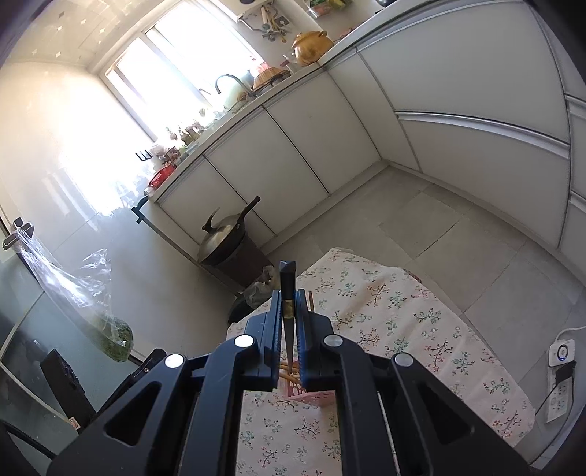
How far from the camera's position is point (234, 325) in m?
0.725

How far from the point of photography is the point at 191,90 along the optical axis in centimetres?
137.0

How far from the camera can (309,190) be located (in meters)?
1.300

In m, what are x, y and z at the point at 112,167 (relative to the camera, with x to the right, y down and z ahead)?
(-0.975, -0.410, 0.915)

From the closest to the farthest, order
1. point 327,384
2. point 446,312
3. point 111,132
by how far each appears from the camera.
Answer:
point 327,384 < point 446,312 < point 111,132

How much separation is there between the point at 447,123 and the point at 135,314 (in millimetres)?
1233

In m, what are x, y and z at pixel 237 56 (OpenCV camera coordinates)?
(-0.397, -1.433, 1.267)

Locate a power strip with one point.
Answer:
(559, 395)

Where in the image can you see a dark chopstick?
(288, 293)

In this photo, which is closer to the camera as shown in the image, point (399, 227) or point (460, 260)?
point (460, 260)

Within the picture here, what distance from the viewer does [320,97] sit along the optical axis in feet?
3.388

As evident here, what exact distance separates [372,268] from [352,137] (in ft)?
3.044

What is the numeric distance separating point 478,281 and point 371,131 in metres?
0.955

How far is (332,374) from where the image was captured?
0.064 m

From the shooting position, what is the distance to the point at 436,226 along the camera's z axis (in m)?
0.782

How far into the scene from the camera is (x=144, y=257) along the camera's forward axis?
2.787 feet

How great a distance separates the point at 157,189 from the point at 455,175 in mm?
1475

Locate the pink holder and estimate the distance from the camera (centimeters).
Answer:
(311, 397), 30.6 centimeters

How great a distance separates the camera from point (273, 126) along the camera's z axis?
1.081m

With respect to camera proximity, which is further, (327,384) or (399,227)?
(399,227)
